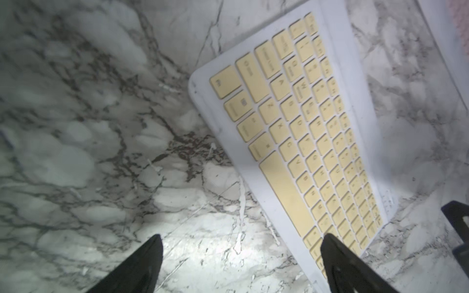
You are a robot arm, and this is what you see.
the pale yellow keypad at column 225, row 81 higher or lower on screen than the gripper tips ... higher
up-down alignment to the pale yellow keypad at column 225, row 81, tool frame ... up by 0.076m
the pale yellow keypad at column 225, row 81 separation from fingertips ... 0.095m
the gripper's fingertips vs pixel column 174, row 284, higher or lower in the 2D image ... higher
